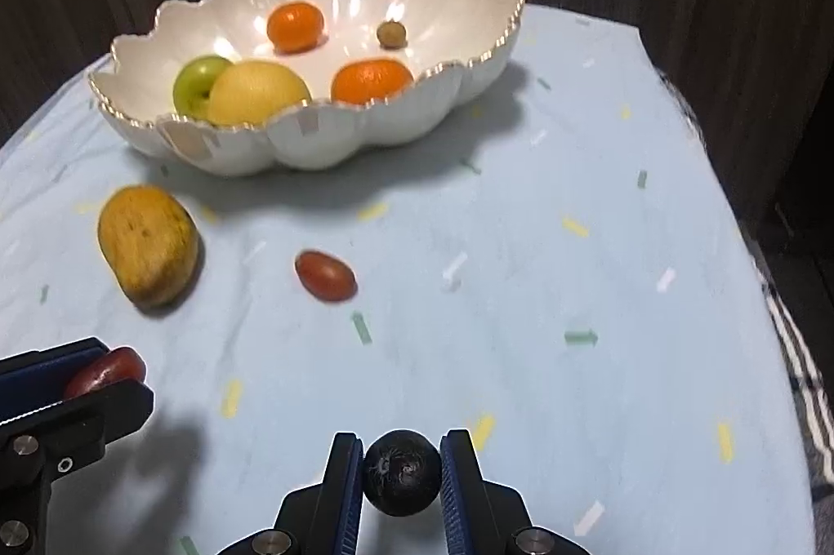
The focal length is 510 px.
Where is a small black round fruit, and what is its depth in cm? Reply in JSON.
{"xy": [403, 472], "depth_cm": 10.9}
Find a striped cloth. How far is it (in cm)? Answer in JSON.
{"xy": [808, 406], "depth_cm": 16.3}
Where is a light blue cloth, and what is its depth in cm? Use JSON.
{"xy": [554, 275], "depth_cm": 20.9}
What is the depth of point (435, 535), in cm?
15.2
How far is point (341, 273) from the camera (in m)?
0.209
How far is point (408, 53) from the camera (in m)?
0.334
